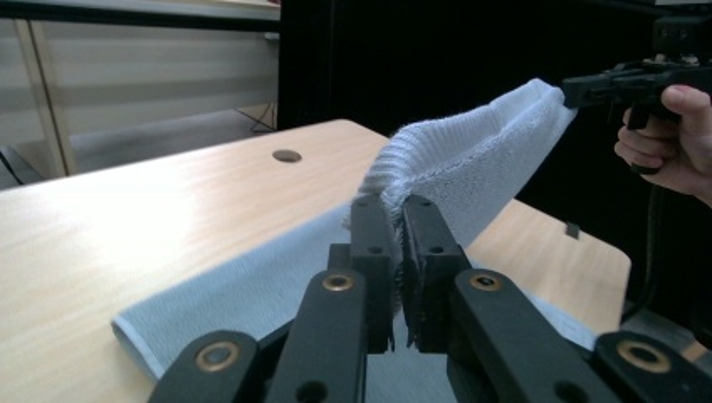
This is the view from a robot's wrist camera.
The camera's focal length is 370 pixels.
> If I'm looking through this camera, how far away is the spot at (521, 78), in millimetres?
1176 millimetres
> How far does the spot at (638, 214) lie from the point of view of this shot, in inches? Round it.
44 inches
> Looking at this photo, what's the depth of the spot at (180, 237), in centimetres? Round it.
40 centimetres
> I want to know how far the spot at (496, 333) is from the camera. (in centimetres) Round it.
6 centimetres
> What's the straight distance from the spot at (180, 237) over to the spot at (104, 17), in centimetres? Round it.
85 centimetres
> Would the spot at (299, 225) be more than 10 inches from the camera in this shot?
Yes
